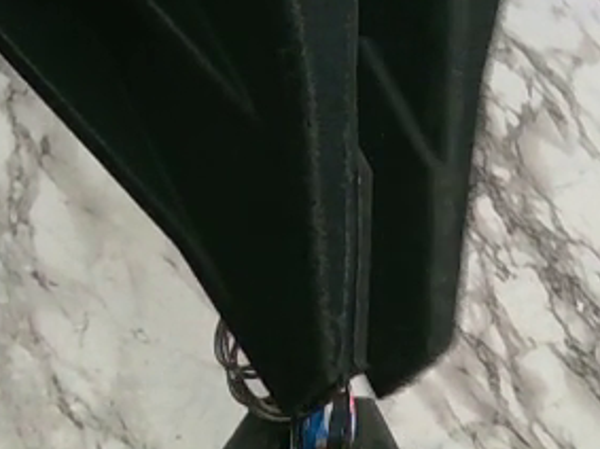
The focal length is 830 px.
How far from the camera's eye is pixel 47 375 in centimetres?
40.5

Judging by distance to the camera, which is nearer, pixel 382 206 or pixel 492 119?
pixel 382 206

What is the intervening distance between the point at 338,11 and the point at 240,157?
22mm

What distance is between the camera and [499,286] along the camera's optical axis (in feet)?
1.729

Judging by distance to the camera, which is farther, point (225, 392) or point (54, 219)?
point (54, 219)

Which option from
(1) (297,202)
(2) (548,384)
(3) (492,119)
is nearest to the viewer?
(1) (297,202)

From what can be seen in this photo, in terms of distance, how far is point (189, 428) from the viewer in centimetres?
41.0

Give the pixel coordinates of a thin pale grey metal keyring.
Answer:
(232, 363)

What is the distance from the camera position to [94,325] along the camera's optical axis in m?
0.429

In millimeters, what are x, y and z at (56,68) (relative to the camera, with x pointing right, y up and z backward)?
(-34, 22, -122)

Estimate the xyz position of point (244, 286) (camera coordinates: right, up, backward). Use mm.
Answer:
(-7, -8, -110)

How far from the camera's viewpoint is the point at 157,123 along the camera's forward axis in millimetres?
119

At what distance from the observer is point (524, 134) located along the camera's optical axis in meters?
0.625

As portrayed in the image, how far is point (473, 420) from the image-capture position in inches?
18.20

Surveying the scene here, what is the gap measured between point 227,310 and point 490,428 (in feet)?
1.258

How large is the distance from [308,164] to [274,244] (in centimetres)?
1.2

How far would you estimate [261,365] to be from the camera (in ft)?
0.360

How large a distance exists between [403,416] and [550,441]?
0.307ft
